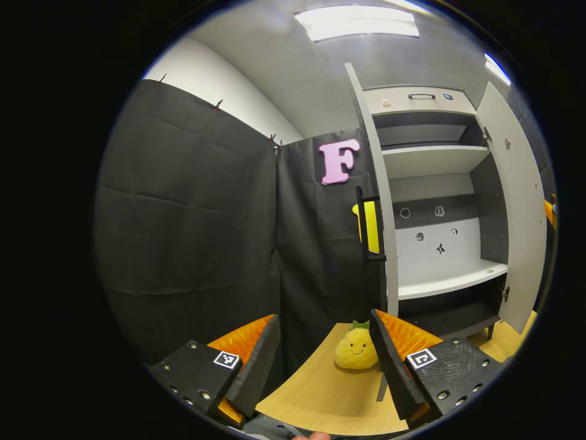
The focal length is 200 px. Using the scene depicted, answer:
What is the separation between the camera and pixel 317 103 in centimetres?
210.2

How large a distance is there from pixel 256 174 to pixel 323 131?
196.4 centimetres

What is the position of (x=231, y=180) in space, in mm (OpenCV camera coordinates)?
(-367, -260, 1093)

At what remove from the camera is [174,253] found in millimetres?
760

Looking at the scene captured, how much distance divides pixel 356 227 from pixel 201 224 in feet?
2.661

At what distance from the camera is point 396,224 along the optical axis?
66.4cm

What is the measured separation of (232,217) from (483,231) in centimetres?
123.8

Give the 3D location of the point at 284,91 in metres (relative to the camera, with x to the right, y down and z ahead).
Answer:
(-0.179, -1.791, 1.915)

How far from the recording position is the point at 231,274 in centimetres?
98.4

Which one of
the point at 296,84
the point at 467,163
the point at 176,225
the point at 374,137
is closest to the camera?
the point at 374,137

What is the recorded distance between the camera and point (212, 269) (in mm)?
906

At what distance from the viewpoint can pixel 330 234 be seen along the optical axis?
3.501 ft

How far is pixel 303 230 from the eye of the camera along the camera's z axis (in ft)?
3.769

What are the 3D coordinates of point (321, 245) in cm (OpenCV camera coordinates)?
(16.1, 16.6, 107.7)

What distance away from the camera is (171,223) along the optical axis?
0.770 m

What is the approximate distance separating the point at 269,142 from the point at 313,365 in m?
1.605

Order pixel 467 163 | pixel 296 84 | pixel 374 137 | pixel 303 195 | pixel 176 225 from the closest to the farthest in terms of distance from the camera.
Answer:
1. pixel 374 137
2. pixel 467 163
3. pixel 176 225
4. pixel 303 195
5. pixel 296 84

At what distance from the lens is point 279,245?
121.4 cm

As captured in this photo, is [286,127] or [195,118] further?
[286,127]

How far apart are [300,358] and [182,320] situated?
0.823 m

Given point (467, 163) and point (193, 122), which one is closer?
point (467, 163)

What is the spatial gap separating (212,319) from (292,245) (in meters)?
0.677

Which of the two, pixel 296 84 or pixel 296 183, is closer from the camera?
pixel 296 183
